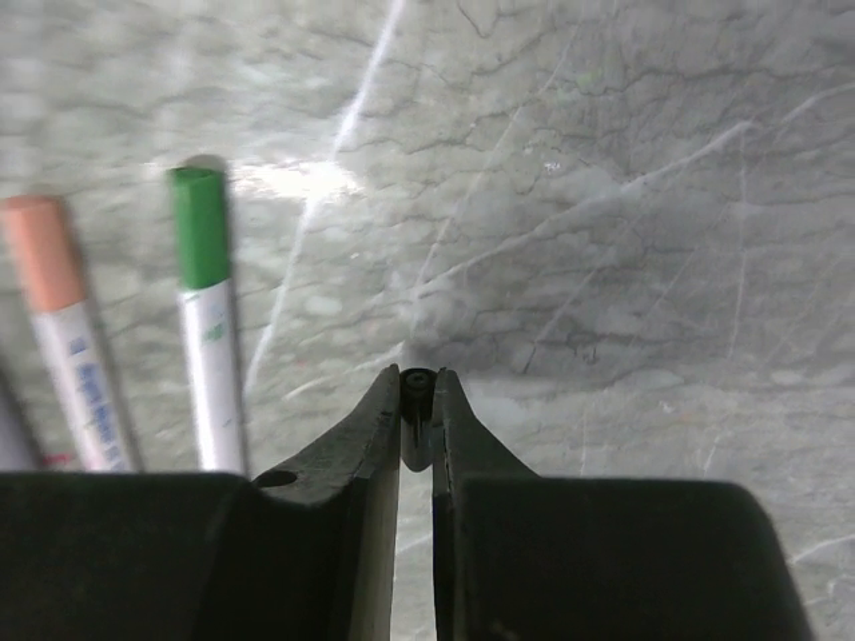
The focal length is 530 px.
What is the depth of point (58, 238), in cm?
14.1
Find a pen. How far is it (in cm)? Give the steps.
Location: (197, 187)
Opposite edges: (182, 322), (232, 319)
Size in pixels = √((232 - 182)² + (322 - 319)²) = 50 px
Physical size ≈ 1.3 cm
Depth = focal length · physical size / size in pixels = 530 · 1.3 / 50 = 13.8 cm
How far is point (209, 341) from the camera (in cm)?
15.1
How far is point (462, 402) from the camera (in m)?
0.12
